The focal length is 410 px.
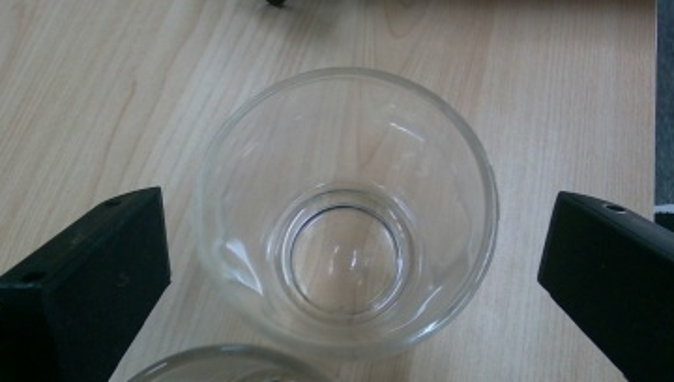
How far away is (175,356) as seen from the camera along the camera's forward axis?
0.163 m

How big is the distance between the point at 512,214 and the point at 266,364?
122 mm

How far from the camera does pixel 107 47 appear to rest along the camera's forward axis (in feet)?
0.718

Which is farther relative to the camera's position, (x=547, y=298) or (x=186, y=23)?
(x=186, y=23)

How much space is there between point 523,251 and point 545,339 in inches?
1.40

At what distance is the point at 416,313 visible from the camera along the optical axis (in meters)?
0.168

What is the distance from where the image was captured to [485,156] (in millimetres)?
191

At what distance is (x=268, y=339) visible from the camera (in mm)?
167

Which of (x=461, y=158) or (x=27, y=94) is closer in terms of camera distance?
(x=461, y=158)

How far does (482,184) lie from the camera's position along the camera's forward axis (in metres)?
0.186

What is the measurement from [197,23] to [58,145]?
98 millimetres

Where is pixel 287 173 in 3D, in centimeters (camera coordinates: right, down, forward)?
(-2.4, -0.8, 19.1)

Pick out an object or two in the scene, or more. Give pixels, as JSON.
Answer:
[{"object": "clear glass cup", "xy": [349, 214]}]

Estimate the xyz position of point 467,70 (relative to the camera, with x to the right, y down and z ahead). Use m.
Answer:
(0.065, -0.060, 0.207)

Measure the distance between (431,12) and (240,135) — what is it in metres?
0.121

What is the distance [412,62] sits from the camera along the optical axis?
0.209 metres

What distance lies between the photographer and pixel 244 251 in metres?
0.179

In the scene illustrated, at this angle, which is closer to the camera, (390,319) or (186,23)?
(390,319)
